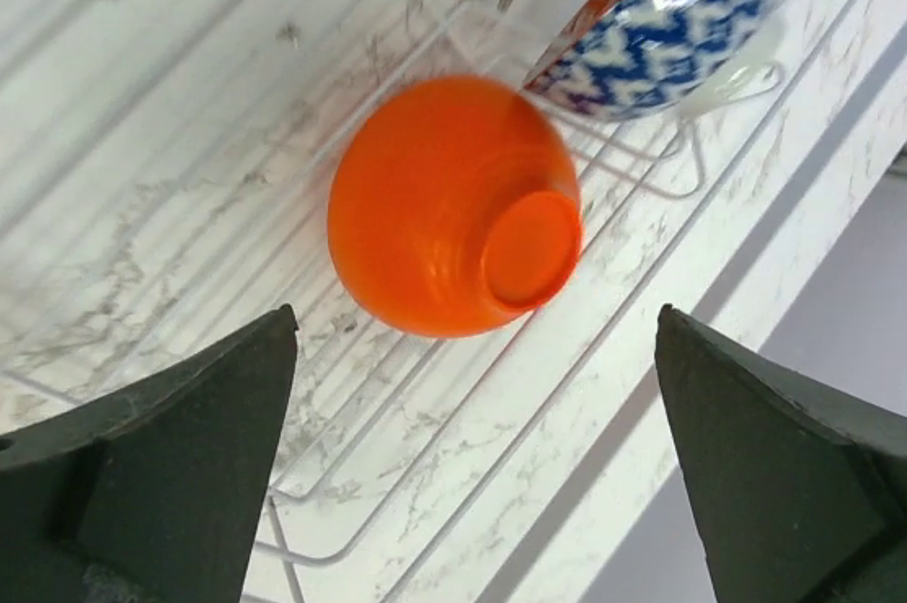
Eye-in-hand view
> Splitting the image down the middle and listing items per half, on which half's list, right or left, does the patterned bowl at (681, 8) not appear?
left
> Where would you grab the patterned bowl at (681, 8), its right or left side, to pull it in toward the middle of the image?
left
